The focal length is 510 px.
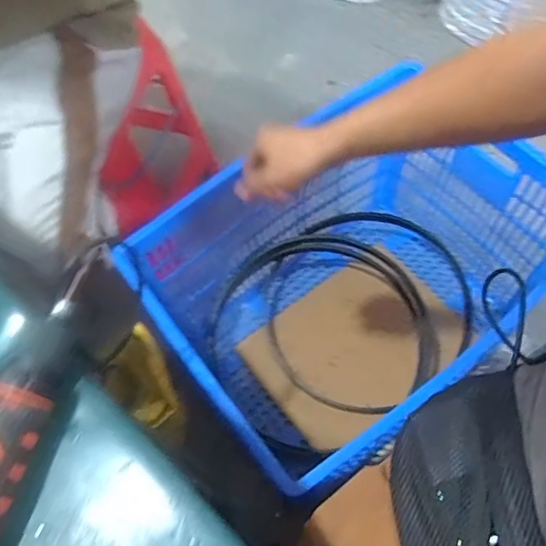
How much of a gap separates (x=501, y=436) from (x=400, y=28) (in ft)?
5.23

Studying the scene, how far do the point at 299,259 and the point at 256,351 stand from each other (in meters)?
0.27

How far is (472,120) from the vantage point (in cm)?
44.9

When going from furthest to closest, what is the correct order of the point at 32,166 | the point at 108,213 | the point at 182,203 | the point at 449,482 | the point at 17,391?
the point at 108,213, the point at 182,203, the point at 32,166, the point at 449,482, the point at 17,391

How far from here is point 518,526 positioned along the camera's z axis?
1.199 feet

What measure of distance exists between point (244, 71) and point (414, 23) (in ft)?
1.88

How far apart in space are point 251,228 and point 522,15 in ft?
3.56

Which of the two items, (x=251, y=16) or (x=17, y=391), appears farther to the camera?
(x=251, y=16)

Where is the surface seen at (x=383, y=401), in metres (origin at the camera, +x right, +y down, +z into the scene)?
(0.236, 0.276, 1.080)

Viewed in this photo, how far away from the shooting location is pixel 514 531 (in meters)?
0.36

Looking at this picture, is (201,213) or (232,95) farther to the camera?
(232,95)

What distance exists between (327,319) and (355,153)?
69.6 centimetres

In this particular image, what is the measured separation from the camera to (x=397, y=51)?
1.69m

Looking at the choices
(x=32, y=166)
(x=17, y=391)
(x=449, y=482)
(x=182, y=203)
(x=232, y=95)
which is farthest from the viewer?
(x=232, y=95)

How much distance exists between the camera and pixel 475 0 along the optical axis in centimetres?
156.9

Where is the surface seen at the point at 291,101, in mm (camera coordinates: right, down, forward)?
(56, -530, 1634)

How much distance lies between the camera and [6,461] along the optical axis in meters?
0.30

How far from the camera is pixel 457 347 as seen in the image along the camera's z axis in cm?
115.1

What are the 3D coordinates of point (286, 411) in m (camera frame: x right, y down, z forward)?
(0.028, 0.294, 1.075)

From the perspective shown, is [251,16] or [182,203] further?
[251,16]

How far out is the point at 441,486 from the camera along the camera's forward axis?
422mm

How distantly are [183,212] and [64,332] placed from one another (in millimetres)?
565

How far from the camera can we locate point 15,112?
2.365 ft
